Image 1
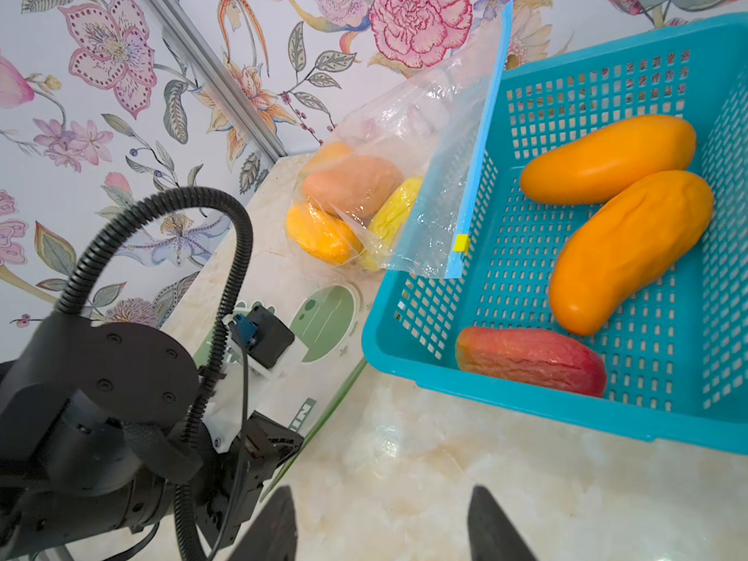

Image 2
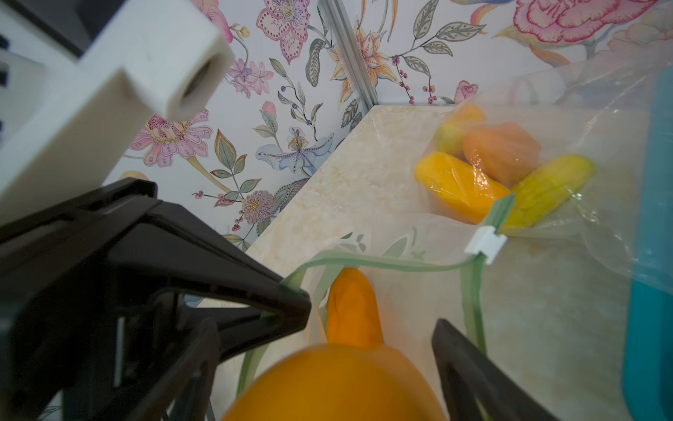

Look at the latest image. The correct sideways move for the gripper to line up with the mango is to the right.
